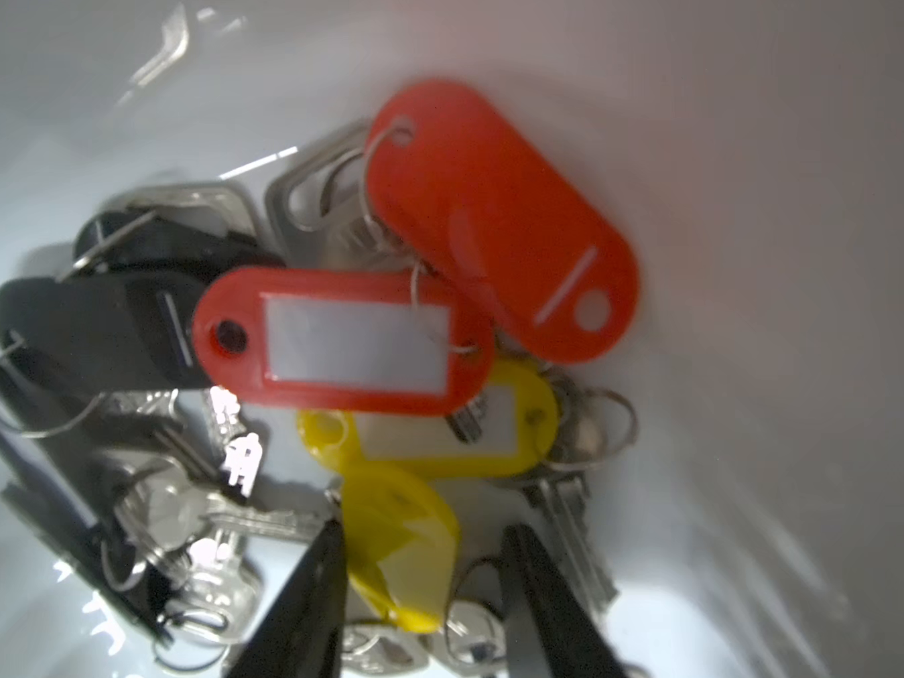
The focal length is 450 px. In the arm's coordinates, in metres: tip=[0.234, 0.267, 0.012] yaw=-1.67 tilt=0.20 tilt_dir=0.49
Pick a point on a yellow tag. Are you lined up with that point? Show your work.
Yellow tag: at (399, 544)
Where the gripper would land: (408, 554)
Error right in the picture ≈ -0.001 m
Error up in the picture ≈ 0.010 m
Picture right, in the arm's axes = (cos(yaw), sin(yaw)) = (cos(-1.67), sin(-1.67)) = (-0.099, -0.995)
Picture up, in the arm's axes = (-sin(yaw), cos(yaw)) = (0.995, -0.099)
Move = error right × picture right + error up × picture up = -0.001 × (-0.099, -0.995) + 0.010 × (0.995, -0.099) = (0.010, 0.000) m
Goal = tip + move = (0.234, 0.267) + (0.010, 0.000) = (0.244, 0.267) m
Distance to move = √(0.010² + 0.000²) = 0.010 m
Lined up (within 0.02 m)? 0.010 < 0.02, so yes
